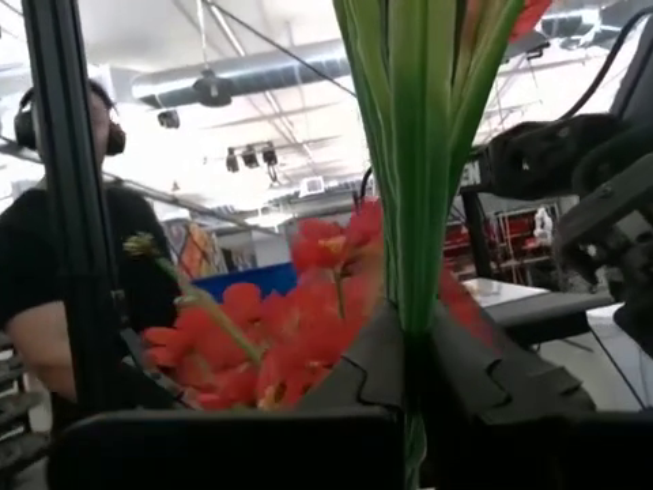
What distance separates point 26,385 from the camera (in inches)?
143.39

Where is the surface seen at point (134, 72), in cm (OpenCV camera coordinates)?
(-148.0, -133.4, 354.2)

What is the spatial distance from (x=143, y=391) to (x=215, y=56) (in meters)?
3.565

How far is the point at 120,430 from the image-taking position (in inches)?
1.39

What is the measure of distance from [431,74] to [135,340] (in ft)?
1.303

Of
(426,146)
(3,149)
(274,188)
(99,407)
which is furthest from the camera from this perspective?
(274,188)

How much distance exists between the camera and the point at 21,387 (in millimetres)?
3612

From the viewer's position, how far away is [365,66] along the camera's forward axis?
8.9 centimetres

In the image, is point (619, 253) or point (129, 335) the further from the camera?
point (129, 335)

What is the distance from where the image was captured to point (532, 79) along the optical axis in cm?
404.7

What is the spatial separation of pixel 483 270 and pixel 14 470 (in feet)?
11.346

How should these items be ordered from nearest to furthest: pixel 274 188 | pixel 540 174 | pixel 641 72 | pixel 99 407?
1. pixel 641 72
2. pixel 540 174
3. pixel 99 407
4. pixel 274 188

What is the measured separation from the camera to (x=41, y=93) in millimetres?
420

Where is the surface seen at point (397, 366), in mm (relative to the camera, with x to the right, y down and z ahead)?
(12, 20, 70)

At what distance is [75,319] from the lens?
40.1cm

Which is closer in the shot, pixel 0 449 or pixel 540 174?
pixel 540 174

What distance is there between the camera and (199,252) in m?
4.074

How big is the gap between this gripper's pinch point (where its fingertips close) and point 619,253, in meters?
0.122

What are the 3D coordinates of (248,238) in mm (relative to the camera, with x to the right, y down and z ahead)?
(-779, -61, 4561)

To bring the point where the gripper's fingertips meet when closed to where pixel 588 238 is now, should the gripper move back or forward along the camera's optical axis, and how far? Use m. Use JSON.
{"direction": "forward", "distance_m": 0.064}

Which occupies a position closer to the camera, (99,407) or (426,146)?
(426,146)

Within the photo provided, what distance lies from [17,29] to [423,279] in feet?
12.648

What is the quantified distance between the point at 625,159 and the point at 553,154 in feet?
0.164

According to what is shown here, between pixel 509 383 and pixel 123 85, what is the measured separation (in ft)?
13.063

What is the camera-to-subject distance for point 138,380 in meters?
0.398

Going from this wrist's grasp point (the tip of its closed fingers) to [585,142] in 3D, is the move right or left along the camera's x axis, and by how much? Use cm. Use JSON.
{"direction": "right", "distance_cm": 14.8}

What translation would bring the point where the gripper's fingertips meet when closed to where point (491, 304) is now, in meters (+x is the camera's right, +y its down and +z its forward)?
(0.337, 0.109, 0.811)
